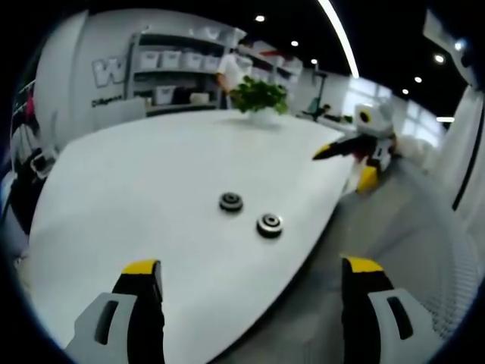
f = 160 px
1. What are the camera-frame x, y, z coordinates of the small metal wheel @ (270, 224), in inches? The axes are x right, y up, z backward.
(1.4, -2.3, -9.7)
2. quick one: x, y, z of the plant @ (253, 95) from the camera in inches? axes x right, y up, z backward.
(1.2, 20.2, -31.6)
